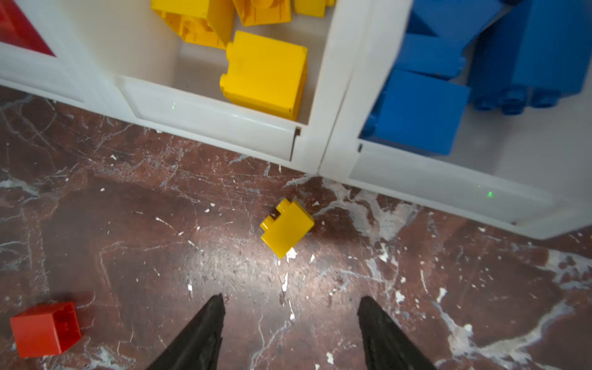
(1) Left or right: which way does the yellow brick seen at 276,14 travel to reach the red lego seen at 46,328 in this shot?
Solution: left
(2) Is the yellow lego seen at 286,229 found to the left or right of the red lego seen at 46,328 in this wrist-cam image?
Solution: right
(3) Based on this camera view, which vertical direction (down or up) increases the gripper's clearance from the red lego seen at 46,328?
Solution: up
